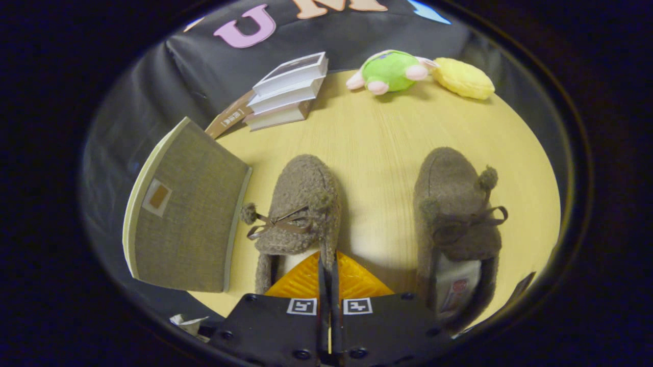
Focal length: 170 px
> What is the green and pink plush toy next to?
The green and pink plush toy is next to a yellow plush object on the table.
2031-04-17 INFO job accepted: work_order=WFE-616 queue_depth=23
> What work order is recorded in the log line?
The work order is WFE-616.
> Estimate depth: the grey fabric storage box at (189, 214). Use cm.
About 16 cm.
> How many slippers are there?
Two slippers.
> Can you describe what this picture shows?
A fisheye view from above a gripper shows a pair of brown fuzzy slippers with bows on a light wooden table, with a grey fabric box, some stacked books or boxes, and soft toys around them.
